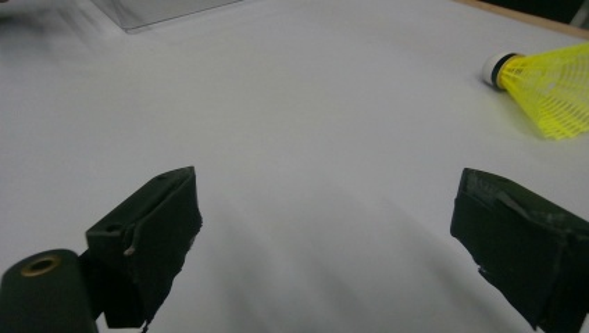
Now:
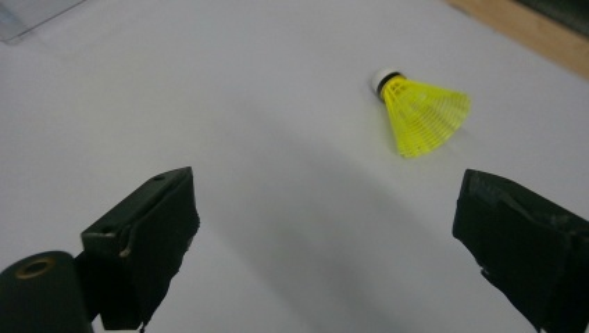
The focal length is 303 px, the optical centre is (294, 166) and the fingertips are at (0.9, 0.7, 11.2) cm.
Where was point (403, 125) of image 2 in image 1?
[538, 102]
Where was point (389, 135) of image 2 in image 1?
[520, 119]
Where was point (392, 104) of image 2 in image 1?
[515, 85]
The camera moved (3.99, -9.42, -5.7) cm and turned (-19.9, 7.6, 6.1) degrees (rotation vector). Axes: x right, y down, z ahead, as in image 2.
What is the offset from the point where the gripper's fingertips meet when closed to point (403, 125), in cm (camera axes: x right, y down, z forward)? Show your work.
In image 1: (538, 102)
Lens distortion: small
Corrected for the turn = (538, 102) rotated by (19.9, -7.6, -6.1) degrees = (495, -36)
Shift in y = -36 - 125 = -161 px
Pixels from centre = -36 - 166 = -202 px
Depth = (focal length × move down - pixels from centre × move ahead) / shift = (303 × (-9.42) - (-202) × (-5.7)) / (-161) = (-2854.26 - 1151.4) / (-161) = -4005.66 / (-161) = 24.9 cm
Right of the camera = (x - centre x) × depth / focal length = (403 - 294) × 24.9 / 303 = 9.0 cm
Down from the camera = (y - centre y) × depth / focal length = (125 - 166) × 24.9 / 303 = -3.4 cm
Offset = (right, down, depth) - fingertips = (9.0, -3.4, 24.9) - (0.9, 0.7, 11.2) = (8.1, -4.1, 13.7) cm
Between the fingers? no
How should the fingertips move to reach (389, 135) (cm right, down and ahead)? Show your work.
In image 1: (520, 119)
Lens distortion: small
Corrected for the turn = (520, 119) rotated by (19.9, -7.6, -6.1) degrees = (475, -14)
Shift in y = -14 - 135 = -149 px
Pixels from centre = -14 - 166 = -180 px
Depth = (focal length × move down - pixels from centre × move ahead) / shift = (303 × (-9.42) - (-180) × (-5.7)) / (-149) = (-2854.26 - 1026) / (-149) = -3880.26 / (-149) = 26.0 cm
Right of the camera = (x - centre x) × depth / focal length = (389 - 294) × 26.0 / 303 = 8.2 cm
Down from the camera = (y - centre y) × depth / focal length = (135 - 166) × 26.0 / 303 = -2.7 cm
Offset = (right, down, depth) - fingertips = (8.2, -2.7, 26.0) - (0.9, 0.7, 11.2) = (7.3, -3.4, 14.8) cm
Between the fingers? no
